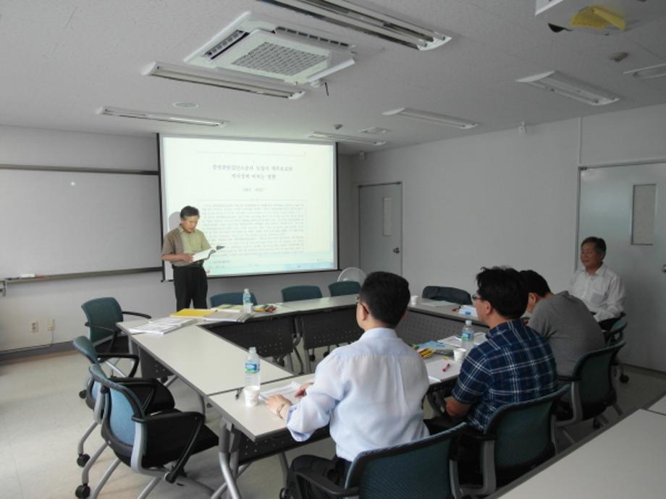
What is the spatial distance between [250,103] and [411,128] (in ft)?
7.16

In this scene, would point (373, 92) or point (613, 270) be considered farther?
point (613, 270)

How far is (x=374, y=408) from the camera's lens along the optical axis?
5.11 feet

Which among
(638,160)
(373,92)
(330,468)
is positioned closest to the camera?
(330,468)

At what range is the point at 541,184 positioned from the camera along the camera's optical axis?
17.7 feet

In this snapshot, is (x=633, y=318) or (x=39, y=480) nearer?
(x=39, y=480)

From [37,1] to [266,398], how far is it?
2.15 metres

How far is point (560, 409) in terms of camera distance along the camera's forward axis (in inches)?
104

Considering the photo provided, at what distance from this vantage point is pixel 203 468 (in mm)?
2869

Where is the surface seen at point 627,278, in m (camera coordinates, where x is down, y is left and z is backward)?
(0.30, -3.04, -4.78)

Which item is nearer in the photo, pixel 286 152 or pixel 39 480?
pixel 39 480

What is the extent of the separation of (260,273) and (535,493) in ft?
16.8

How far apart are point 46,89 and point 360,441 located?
3704mm

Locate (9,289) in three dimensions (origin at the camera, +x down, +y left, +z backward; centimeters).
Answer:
(45, 365, -523)

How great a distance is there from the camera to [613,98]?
4.20 metres

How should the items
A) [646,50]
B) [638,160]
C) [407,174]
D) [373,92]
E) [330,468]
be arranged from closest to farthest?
[330,468] < [646,50] < [373,92] < [638,160] < [407,174]

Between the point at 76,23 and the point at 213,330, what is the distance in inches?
89.0

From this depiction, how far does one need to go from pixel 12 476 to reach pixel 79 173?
372cm

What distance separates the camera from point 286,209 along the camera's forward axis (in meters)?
6.29

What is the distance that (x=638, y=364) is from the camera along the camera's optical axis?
475cm

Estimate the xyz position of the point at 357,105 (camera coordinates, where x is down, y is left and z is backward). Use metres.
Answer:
(-1.35, -0.24, -4.37)

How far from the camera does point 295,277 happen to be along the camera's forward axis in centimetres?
721

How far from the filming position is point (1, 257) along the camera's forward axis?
5152mm
